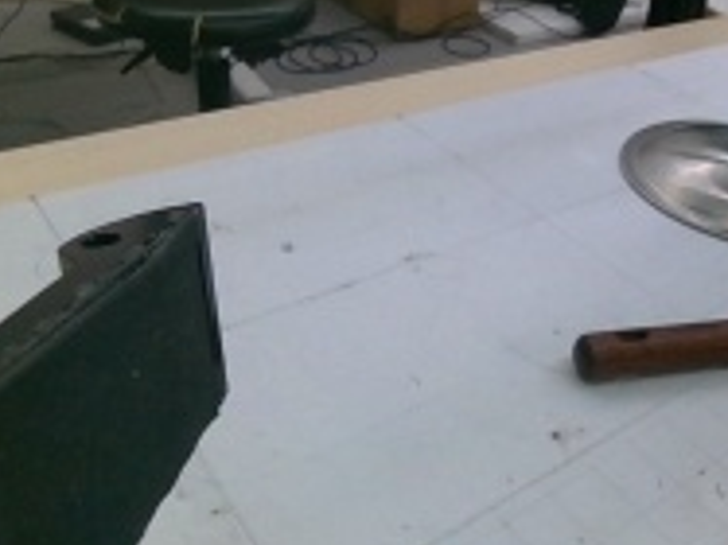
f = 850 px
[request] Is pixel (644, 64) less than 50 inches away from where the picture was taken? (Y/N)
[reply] Y
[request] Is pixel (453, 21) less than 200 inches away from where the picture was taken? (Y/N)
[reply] Y
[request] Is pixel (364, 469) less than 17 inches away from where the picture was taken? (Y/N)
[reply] Y
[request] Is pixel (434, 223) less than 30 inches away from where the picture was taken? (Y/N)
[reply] Y
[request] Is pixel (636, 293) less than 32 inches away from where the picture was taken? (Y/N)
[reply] Y
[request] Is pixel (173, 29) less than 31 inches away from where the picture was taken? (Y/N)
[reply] N
